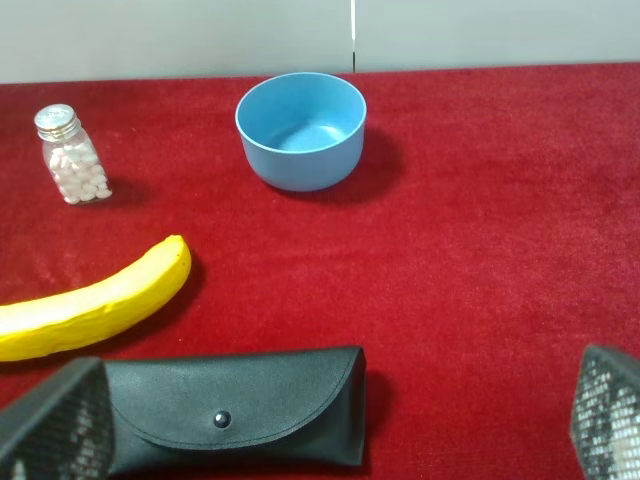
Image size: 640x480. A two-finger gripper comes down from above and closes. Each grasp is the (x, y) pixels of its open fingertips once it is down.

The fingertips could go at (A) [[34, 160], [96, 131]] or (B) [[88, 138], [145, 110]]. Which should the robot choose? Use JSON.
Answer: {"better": "A", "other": "finger_hits_object"}

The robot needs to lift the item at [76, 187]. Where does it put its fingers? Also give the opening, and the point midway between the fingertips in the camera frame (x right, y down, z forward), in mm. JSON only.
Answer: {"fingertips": [[44, 166], [87, 126]], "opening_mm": 56, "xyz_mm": [-209, -81, 505]}

